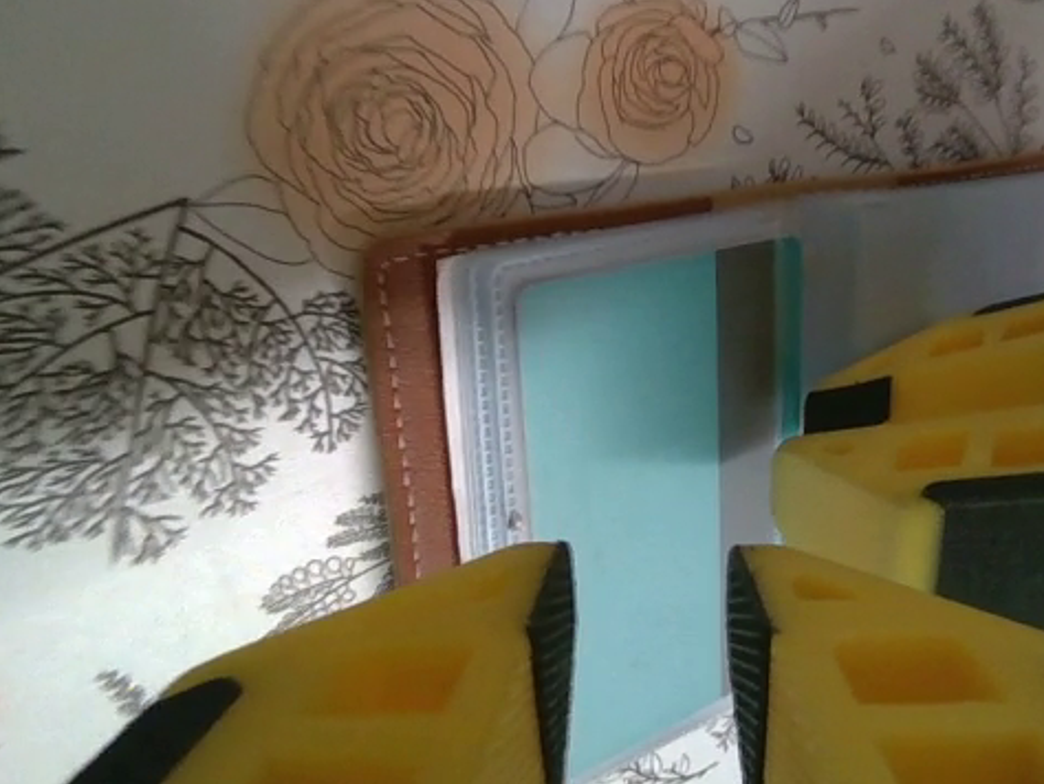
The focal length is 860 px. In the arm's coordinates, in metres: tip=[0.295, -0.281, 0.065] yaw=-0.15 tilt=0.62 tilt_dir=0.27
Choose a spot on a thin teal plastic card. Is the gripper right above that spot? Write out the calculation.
Thin teal plastic card: pixel (617, 401)
Where the gripper would land: (501, 457)
Error right in the image ≈ 0.019 m
Error up in the image ≈ 0.005 m
Image right, in the arm's axes = (cos(yaw), sin(yaw)) = (cos(-0.15), sin(-0.15)) = (0.989, -0.149)
Image up, in the arm's axes = (-sin(yaw), cos(yaw)) = (0.149, 0.989)
Move = error right × image right + error up × image up = 0.019 × (0.989, -0.149) + 0.005 × (0.149, 0.989) = (0.020, 0.002) m
Goal = tip + move = (0.295, -0.281) + (0.020, 0.002) = (0.315, -0.279) m
Distance to move = √(0.020² + 0.002²) = 0.02010 m
Lined up (within 0.02 m)? 0.02010 ≥ 0.02, so no
